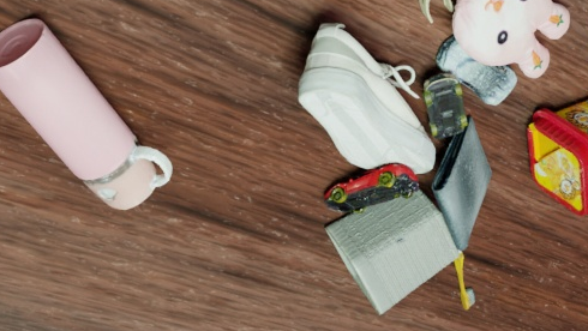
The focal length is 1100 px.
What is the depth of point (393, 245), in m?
1.189
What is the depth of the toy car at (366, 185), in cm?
119.7
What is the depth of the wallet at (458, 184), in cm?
123.0
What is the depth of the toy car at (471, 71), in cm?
119.9
